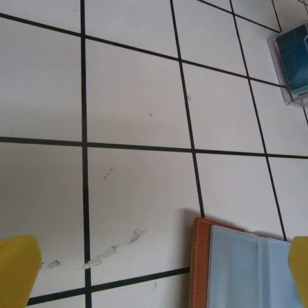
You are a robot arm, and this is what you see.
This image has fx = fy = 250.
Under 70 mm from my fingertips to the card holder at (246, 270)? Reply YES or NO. NO
